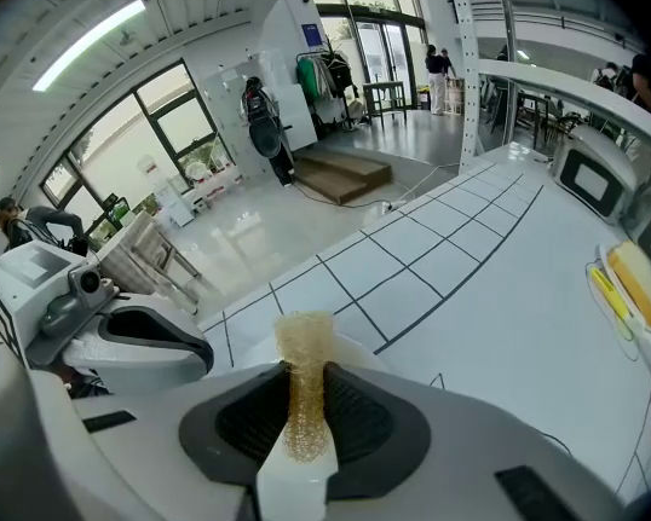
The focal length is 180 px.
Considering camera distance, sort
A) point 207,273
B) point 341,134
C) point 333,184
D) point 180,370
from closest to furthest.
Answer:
point 180,370, point 207,273, point 333,184, point 341,134

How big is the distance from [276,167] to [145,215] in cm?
178.8

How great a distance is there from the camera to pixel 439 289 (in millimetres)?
163

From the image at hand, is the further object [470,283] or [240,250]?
[240,250]

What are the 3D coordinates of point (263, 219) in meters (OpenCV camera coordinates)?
(-0.699, -0.475, 1.989)

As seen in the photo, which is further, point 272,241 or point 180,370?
point 272,241

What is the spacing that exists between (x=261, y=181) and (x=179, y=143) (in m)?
1.665

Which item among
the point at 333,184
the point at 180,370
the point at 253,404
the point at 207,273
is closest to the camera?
the point at 253,404

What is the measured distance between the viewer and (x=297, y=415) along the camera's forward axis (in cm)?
8.7

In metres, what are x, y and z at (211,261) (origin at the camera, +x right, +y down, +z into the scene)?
(-1.191, -0.002, 1.707)

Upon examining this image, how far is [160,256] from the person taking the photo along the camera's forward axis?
3.623 feet

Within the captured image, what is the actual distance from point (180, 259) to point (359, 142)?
2.493 m

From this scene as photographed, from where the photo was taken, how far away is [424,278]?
17.5 cm

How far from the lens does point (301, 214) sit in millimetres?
1858

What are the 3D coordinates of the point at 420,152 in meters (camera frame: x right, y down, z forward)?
(0.944, -1.065, 1.604)

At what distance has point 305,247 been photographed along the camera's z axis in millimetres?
1517

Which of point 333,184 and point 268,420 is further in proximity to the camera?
point 333,184

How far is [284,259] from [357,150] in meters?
1.618

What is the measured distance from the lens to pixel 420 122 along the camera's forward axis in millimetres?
2596

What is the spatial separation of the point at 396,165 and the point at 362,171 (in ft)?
1.123

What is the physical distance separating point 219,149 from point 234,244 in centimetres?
220.6

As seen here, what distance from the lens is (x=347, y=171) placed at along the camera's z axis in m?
1.882

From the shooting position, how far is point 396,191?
5.668 ft
